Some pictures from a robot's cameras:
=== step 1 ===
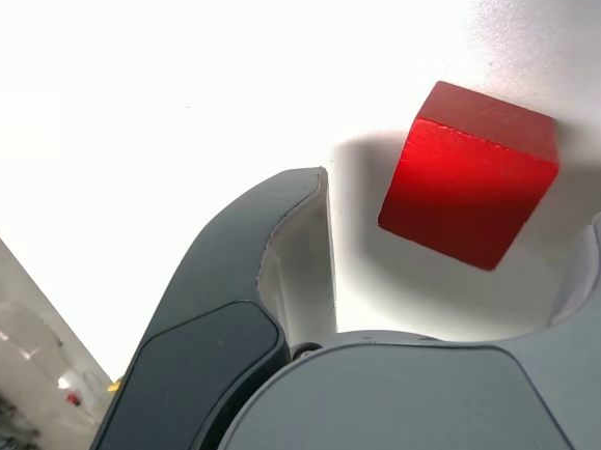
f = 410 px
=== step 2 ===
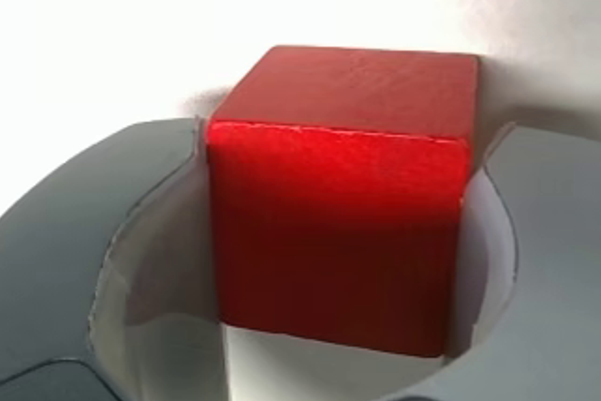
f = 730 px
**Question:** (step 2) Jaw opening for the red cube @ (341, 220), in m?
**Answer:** 0.038 m.

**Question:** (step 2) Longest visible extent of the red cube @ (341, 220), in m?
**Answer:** 0.053 m.

